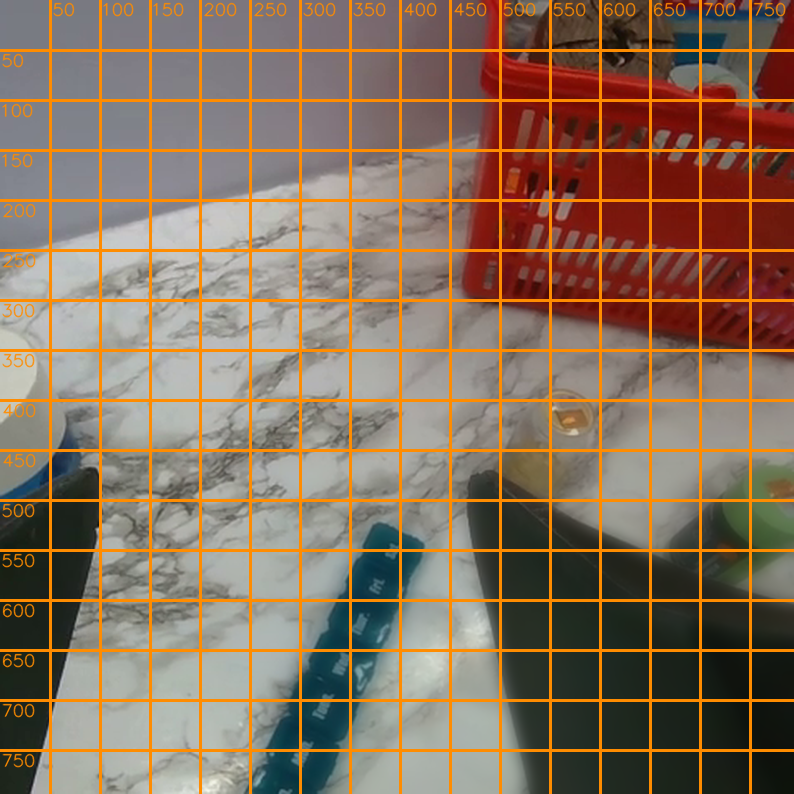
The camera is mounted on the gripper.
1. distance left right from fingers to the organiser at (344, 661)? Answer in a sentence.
It comes to 2.8 centimeters to the right.
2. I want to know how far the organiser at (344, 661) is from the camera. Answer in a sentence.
It's roughly 41.0 centimeters from the lens.
